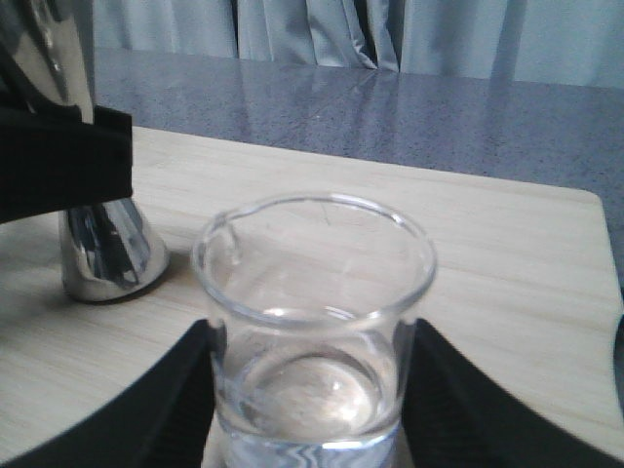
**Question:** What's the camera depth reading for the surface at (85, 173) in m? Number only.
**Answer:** 0.155

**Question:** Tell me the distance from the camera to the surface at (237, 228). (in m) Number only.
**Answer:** 0.218

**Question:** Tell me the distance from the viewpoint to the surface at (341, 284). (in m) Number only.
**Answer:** 0.180

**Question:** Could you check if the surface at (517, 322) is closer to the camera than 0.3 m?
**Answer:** Yes.

